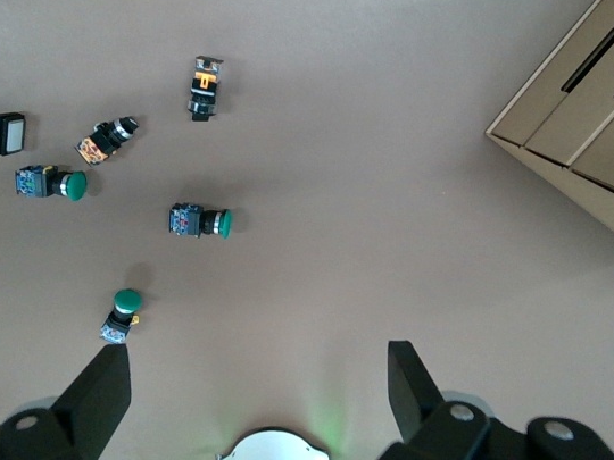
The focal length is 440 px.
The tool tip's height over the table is 42.2 cm.
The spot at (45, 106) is 0.0 cm above the table.
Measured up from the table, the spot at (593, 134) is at 16.9 cm.
